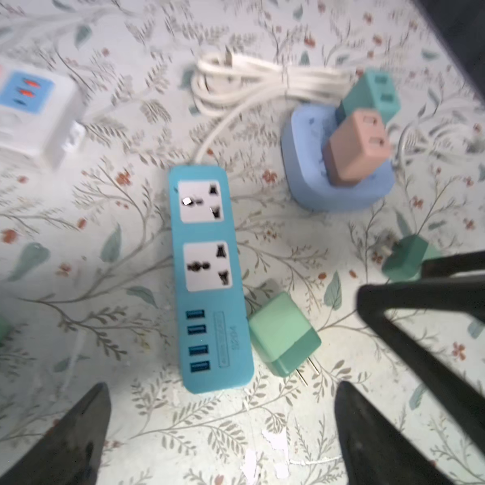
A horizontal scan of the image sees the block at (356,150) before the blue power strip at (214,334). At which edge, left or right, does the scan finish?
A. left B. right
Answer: A
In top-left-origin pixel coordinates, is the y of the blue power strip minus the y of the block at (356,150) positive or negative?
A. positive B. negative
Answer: A
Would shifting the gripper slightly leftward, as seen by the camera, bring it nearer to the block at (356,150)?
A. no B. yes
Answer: A
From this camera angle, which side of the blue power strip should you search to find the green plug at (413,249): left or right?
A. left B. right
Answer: B
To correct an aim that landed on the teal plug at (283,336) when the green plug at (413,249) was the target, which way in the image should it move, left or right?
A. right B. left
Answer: A
